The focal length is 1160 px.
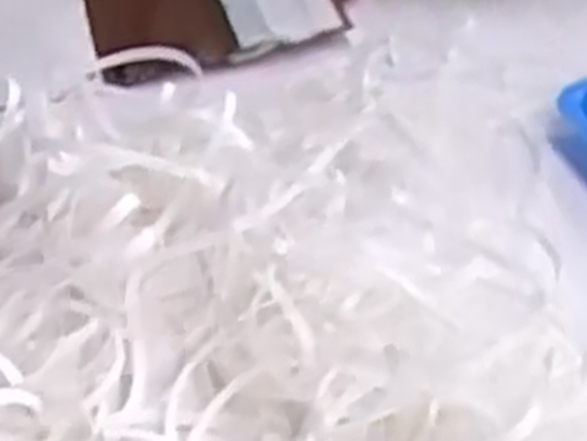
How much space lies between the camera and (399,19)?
38.18 inches

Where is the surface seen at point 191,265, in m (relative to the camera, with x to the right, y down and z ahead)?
(-0.068, 0.030, 0.772)

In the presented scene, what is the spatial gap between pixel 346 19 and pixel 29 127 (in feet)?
1.05

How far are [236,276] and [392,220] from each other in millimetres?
105

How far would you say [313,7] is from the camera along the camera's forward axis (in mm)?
1018

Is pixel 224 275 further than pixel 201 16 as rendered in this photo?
No

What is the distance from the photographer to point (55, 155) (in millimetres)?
795

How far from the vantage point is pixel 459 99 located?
861mm

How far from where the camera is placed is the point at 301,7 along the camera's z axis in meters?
1.03

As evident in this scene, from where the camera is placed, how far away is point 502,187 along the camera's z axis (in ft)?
2.67

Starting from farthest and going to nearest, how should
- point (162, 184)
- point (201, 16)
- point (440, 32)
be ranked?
point (201, 16) → point (440, 32) → point (162, 184)

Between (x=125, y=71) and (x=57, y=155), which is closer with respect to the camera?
(x=57, y=155)

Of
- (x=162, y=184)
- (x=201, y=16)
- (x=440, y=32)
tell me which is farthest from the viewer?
(x=201, y=16)

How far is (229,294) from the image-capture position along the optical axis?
72.7cm

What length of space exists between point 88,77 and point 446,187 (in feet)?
1.08

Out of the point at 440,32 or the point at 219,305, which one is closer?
the point at 219,305

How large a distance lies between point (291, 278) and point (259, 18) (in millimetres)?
396

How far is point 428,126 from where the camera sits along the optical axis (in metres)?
0.83

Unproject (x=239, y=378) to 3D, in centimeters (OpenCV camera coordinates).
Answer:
(-3.1, 9.1, 67.1)

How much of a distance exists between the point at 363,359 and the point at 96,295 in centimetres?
18.6

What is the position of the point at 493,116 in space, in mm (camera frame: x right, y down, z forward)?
(150, -78, 861)

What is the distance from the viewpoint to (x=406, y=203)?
0.76 m

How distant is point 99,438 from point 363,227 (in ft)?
0.70
